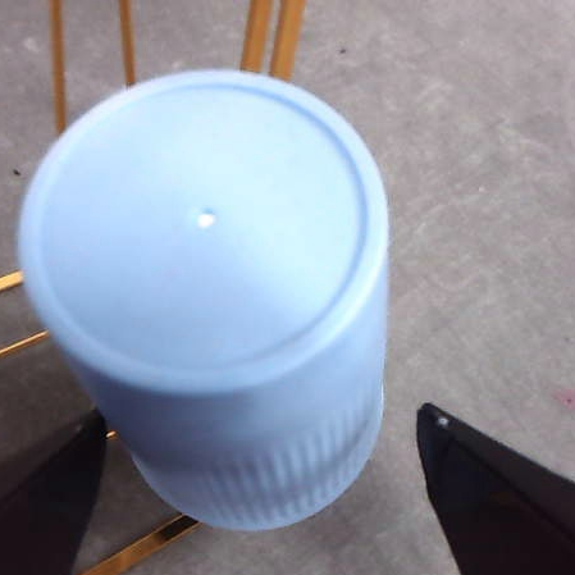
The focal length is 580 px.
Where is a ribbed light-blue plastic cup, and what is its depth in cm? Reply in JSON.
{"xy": [206, 231], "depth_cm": 8.8}
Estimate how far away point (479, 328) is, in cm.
27.1
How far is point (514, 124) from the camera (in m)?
0.365
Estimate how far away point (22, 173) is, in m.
0.285
